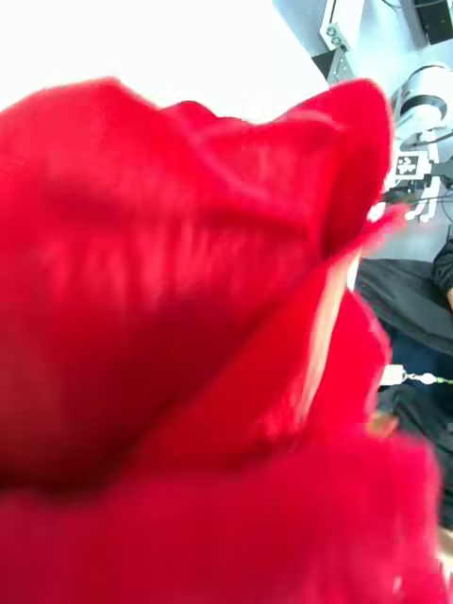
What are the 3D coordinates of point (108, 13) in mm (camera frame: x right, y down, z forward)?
(-63, -161, 204)

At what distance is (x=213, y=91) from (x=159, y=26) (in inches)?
2.12

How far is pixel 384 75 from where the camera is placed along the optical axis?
2.146 meters

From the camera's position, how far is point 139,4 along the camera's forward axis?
21.6 centimetres

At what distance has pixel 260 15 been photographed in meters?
0.295

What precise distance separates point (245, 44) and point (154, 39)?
0.309ft

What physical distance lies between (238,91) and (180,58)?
5.9 centimetres

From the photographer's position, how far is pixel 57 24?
185mm

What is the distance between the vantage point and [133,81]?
217mm

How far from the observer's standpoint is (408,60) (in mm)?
2381

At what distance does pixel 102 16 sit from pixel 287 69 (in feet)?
0.591

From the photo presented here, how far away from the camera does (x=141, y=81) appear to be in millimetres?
221

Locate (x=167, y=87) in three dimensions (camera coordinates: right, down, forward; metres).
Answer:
(-0.035, -0.140, 0.238)

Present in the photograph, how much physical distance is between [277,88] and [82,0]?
180 mm

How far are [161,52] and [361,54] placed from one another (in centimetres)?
220.0

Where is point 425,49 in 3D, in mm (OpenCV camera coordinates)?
(1423, -1777, 2566)

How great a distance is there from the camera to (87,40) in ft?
0.645

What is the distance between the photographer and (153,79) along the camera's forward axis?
23.0 centimetres
